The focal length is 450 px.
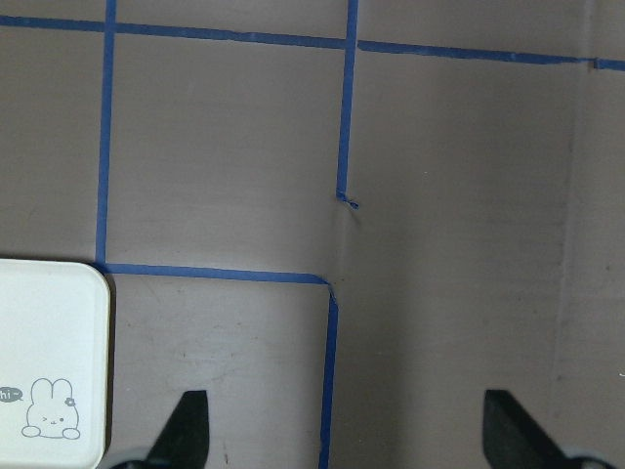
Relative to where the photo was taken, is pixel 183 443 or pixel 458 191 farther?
pixel 458 191

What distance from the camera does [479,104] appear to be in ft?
1.526

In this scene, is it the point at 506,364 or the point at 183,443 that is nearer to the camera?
the point at 183,443

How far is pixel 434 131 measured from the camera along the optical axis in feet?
1.525

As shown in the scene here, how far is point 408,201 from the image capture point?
1.536ft

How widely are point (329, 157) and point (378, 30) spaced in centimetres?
13.7

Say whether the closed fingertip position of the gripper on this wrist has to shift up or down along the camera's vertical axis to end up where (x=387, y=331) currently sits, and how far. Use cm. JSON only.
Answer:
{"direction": "down", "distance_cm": 4.3}

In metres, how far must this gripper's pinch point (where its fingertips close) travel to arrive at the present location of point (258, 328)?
0.321

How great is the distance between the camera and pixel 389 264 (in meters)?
0.471

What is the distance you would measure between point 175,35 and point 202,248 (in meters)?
0.215

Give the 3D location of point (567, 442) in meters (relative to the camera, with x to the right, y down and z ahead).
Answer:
(0.274, 0.223, 0.489)

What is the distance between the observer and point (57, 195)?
18.01 inches

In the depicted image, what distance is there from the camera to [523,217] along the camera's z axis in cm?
47.3

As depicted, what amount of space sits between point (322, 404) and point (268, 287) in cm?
13.6

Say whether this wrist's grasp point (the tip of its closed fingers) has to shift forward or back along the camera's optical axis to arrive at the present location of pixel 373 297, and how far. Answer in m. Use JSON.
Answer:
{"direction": "forward", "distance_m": 0.313}

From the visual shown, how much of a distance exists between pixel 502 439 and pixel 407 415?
376 mm

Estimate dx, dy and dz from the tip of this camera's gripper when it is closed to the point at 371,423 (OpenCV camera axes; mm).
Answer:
(48, 141, 320)

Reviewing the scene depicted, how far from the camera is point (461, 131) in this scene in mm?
466

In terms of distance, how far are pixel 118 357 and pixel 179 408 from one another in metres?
0.382

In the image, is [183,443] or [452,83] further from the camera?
[452,83]

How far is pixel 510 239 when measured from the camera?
18.68 inches

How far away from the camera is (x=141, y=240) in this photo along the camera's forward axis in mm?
463

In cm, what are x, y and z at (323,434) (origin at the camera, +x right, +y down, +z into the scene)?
(0.9, 20.9, 47.9)

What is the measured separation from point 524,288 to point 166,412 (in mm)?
398

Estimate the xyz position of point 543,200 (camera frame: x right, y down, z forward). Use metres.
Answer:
(0.239, -0.037, 0.473)
